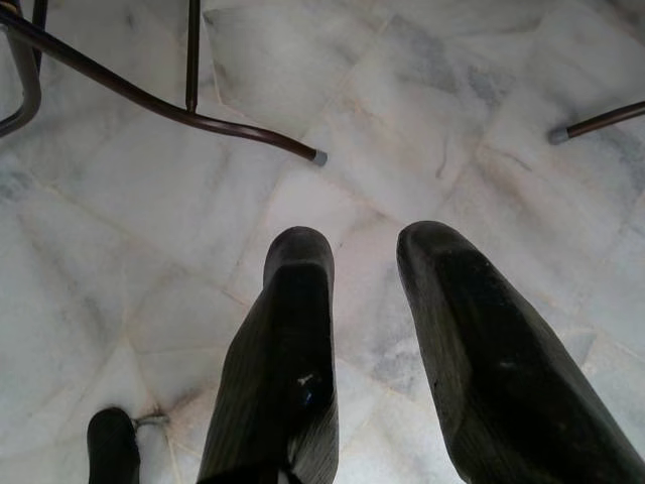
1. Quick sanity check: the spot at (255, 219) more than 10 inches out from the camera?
Yes.
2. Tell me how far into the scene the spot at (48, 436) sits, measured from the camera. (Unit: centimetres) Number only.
64
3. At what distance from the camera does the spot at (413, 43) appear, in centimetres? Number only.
79
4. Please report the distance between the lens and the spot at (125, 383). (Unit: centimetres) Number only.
65
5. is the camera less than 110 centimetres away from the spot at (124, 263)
Yes.
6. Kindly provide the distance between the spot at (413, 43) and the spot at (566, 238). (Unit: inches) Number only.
18
